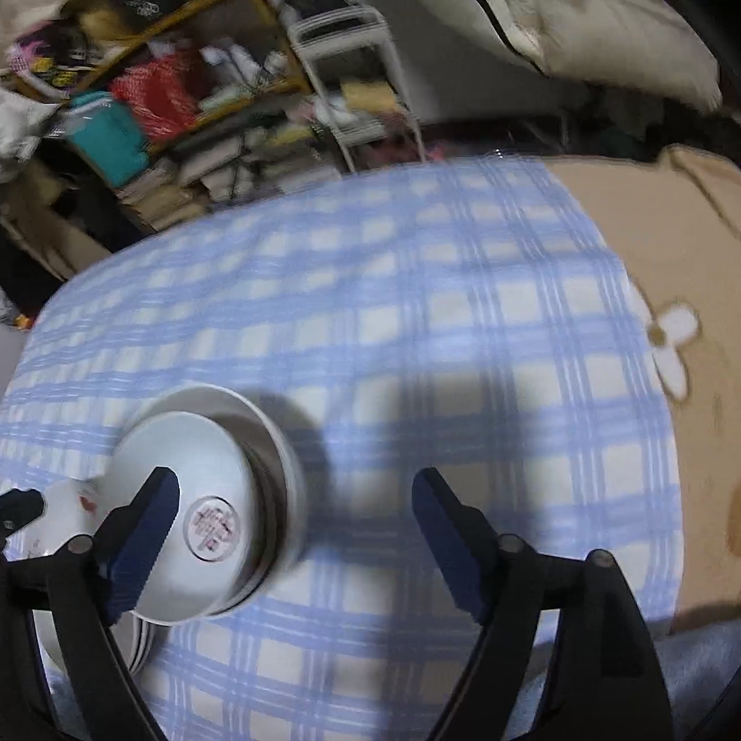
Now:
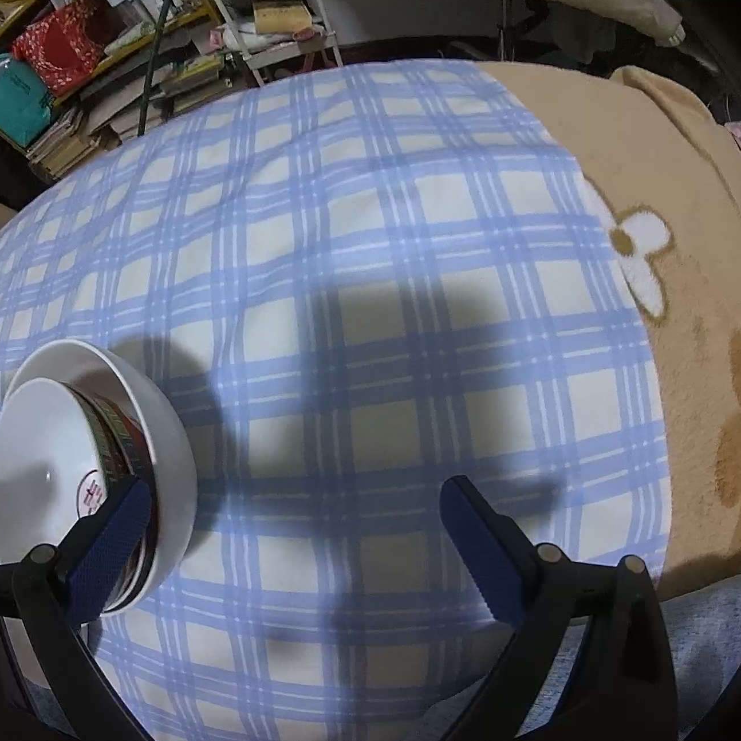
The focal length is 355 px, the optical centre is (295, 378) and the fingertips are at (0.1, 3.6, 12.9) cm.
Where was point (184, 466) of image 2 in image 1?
[301, 504]
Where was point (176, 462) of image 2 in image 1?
[297, 500]
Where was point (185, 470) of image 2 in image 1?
[302, 507]
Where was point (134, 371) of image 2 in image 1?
[270, 420]
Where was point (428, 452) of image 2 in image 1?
[493, 504]
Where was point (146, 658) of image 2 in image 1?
[208, 670]
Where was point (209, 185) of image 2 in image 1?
[323, 267]
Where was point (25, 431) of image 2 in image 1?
[156, 453]
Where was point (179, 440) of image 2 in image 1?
[304, 480]
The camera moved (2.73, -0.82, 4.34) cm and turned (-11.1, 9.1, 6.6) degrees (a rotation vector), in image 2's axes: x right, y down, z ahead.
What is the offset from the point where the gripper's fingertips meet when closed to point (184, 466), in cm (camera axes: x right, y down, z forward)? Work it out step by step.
Same point in image 1: (301, 504)
Lens distortion: too large to triangulate
Estimated depth ≈ 14.3 cm
Right of the camera ≈ -4.8 cm
Down from the camera ≈ 3.8 cm
From the fingertips = (right, down, depth) − fingertips = (-4.8, 3.8, 14.3) − (0.1, 3.6, 12.9) = (-4.9, 0.2, 1.4) cm
Between the fingers? maybe
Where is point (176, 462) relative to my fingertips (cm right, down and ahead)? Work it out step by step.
Same point in image 1: (297, 500)
Lens distortion: too large to triangulate
Estimated depth ≈ 13.7 cm
Right of the camera ≈ -4.9 cm
Down from the camera ≈ 3.5 cm
From the fingertips = (right, down, depth) − fingertips = (-4.9, 3.5, 13.7) − (0.1, 3.6, 12.9) = (-5.0, -0.1, 0.8) cm
Between the fingers? no
